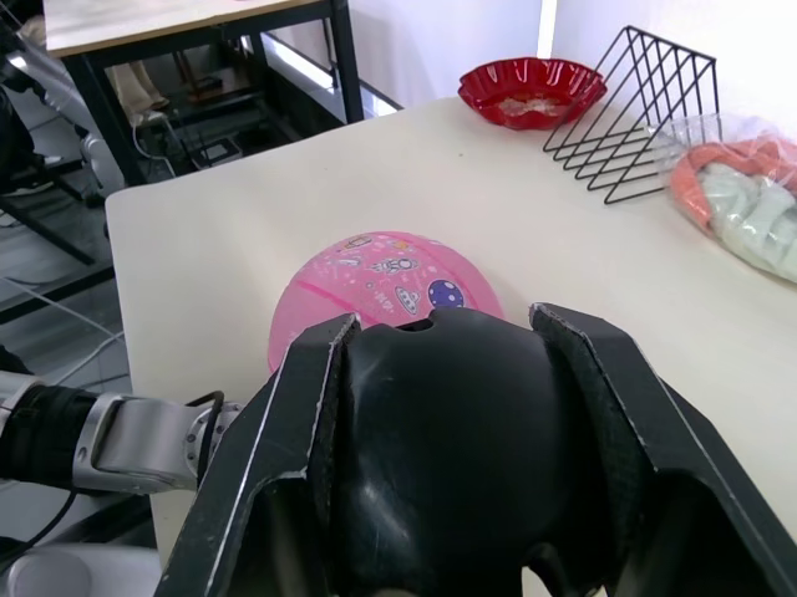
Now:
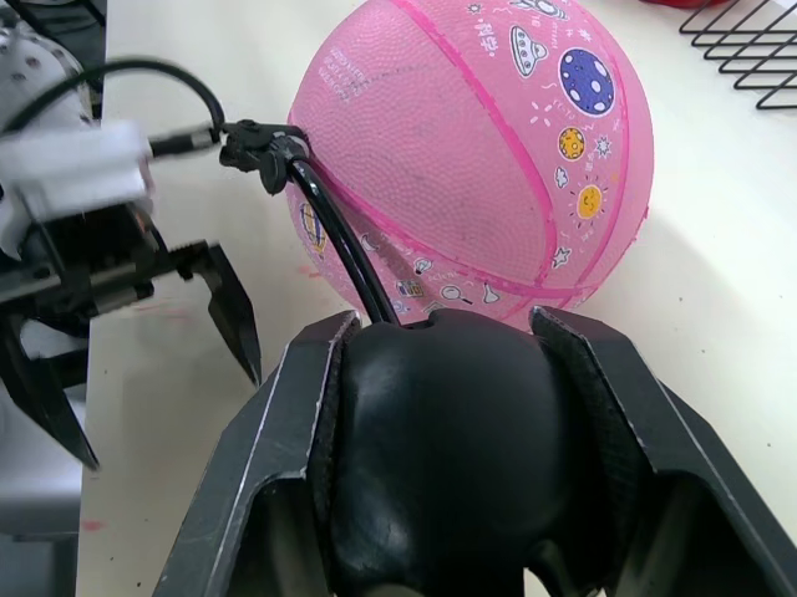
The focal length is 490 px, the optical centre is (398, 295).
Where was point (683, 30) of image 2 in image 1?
[546, 149]
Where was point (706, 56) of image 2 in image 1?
[565, 167]
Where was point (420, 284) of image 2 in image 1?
hidden
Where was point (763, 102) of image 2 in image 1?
[609, 197]
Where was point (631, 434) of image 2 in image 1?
on the gripper
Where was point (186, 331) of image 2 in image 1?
hidden
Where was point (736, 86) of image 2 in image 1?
[589, 188]
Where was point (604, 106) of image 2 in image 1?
[445, 291]
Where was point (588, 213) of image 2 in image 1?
hidden
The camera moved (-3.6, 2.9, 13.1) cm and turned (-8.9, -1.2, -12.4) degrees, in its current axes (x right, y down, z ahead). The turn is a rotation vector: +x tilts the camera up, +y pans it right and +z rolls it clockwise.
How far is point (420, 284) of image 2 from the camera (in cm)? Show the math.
Same point in image 1: hidden, so can't triangulate
Depth ≈ 19.8 cm
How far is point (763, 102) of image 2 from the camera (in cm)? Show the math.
Same point in image 1: (609, 197)
Lens distortion: too large to triangulate
Depth ≈ 46.1 cm
